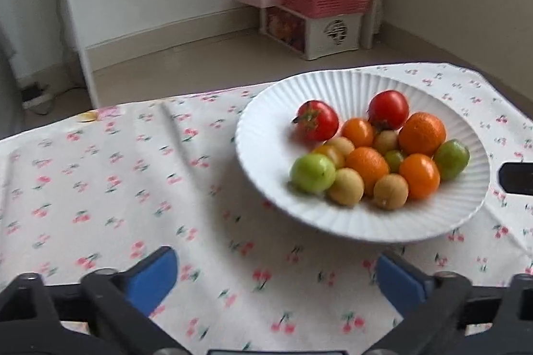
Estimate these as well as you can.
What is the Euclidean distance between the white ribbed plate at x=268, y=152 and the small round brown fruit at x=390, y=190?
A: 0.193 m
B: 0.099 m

B: 0.099 m

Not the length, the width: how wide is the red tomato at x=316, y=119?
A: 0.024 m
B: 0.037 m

B: 0.037 m

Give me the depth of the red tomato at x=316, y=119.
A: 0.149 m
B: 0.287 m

B: 0.287 m

